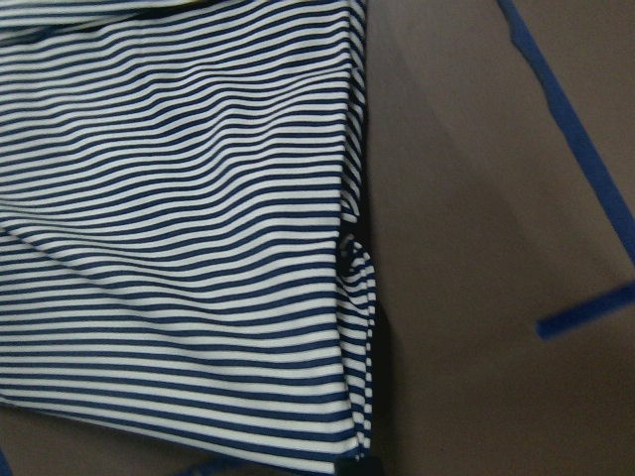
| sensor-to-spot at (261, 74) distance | 26.9 cm |
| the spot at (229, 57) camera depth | 27.4 cm |
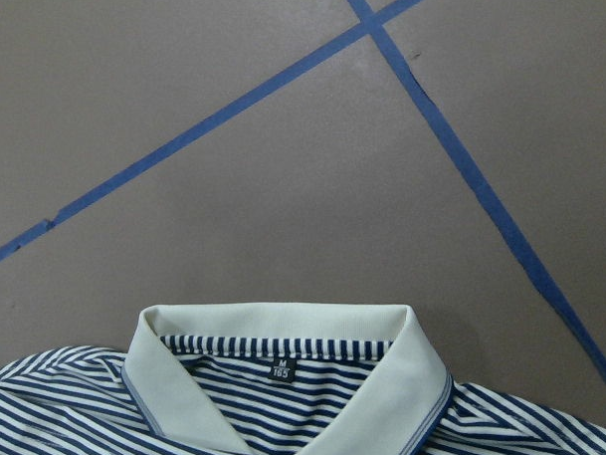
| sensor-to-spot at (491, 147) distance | 26.7 cm |
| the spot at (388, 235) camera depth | 27.3 cm |
